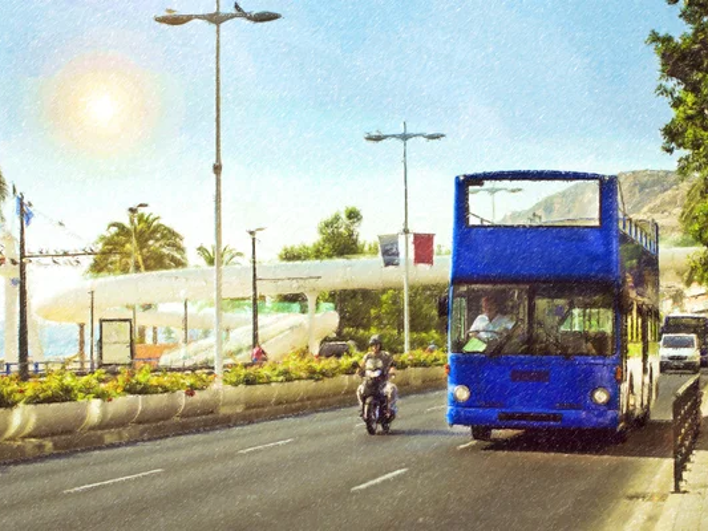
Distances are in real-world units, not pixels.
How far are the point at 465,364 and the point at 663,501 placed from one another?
5.60 metres

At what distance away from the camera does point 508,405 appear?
17.7 m

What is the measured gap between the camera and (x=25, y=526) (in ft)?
35.6

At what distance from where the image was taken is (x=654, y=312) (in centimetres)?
2442

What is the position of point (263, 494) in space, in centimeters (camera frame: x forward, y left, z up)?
(1314, 98, -248)

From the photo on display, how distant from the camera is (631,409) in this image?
19.5 metres

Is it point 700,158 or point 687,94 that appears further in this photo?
point 687,94

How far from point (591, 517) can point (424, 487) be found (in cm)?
271

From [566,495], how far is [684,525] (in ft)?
10.5

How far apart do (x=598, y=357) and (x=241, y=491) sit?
20.6ft

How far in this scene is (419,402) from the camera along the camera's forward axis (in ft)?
114

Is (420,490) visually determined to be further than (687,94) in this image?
No

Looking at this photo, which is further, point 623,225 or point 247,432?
point 247,432

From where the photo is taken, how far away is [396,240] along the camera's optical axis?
5008cm

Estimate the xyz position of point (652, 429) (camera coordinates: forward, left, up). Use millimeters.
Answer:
(23419, -5787, -3176)

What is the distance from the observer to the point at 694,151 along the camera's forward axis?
38409mm

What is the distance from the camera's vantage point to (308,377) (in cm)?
3417

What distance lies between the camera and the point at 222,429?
25377mm

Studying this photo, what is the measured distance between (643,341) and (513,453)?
4.66m

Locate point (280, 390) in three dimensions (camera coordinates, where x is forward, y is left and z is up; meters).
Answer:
(31.20, 1.88, -3.23)

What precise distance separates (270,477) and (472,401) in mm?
4050

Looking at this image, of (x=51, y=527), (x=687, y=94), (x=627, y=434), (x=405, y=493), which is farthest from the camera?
(x=687, y=94)

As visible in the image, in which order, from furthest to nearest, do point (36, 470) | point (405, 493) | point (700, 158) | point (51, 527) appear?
point (700, 158), point (36, 470), point (405, 493), point (51, 527)
